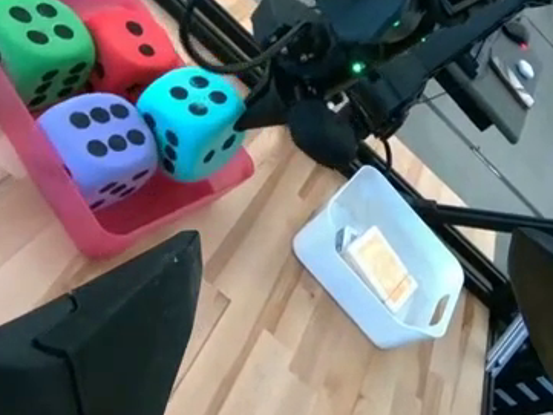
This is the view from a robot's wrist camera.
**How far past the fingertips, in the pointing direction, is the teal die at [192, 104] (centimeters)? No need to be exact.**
Around 34 centimeters to go.

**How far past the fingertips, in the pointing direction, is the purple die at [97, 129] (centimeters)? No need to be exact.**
Around 30 centimeters to go.

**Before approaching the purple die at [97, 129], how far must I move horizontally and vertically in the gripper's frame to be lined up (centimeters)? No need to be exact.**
It's 19 centimeters left and 6 centimeters down in the gripper's frame.

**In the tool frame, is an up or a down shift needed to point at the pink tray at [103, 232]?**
For pointing at the pink tray at [103, 232], the required vertical shift in the gripper's own frame is down.

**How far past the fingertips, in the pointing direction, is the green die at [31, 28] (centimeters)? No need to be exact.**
Around 35 centimeters to go.

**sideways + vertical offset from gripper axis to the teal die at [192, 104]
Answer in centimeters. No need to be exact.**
The in-plane displacement from the gripper axis to the teal die at [192, 104] amounts to 12 centimeters left and 5 centimeters down.

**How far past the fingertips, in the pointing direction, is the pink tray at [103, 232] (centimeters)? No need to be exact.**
Around 26 centimeters to go.

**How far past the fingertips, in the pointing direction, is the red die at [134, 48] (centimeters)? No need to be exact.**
Around 40 centimeters to go.

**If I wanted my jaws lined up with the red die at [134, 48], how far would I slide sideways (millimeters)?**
189 millimeters left.

